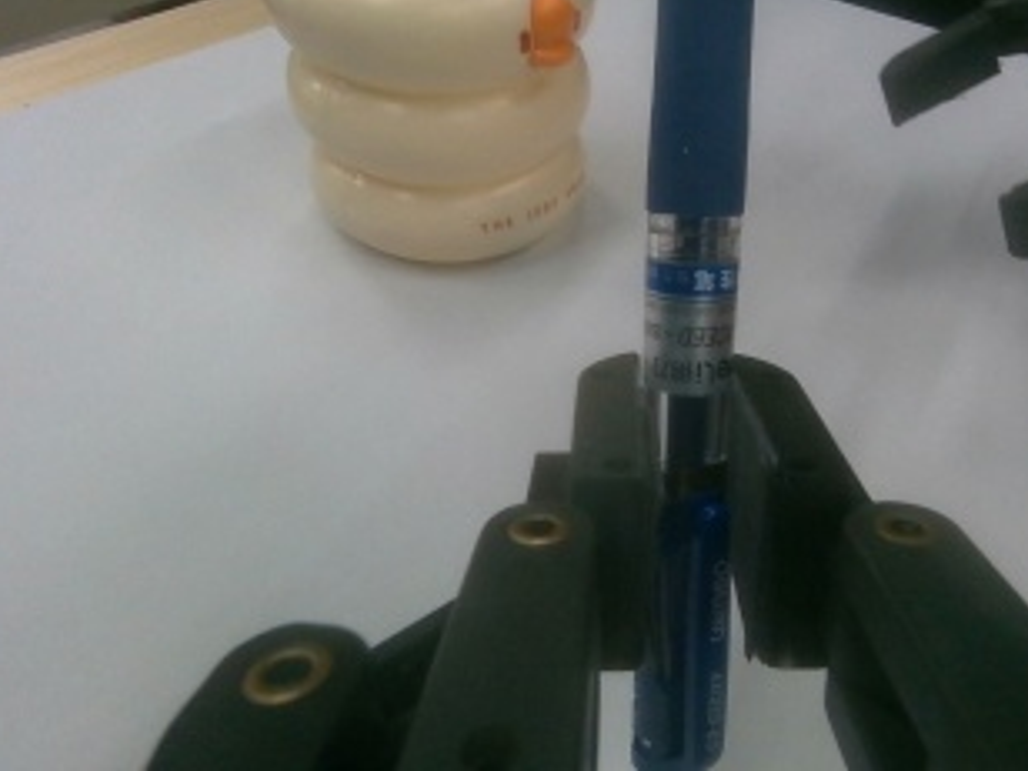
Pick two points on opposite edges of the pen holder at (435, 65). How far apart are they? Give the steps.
Real size ≈ 9.1 cm
Opposite edges: (298, 116), (582, 116)
Apparent size = 582 - 298 = 284 px
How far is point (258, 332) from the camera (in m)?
0.23
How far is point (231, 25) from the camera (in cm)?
42.8
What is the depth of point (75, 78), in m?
0.37
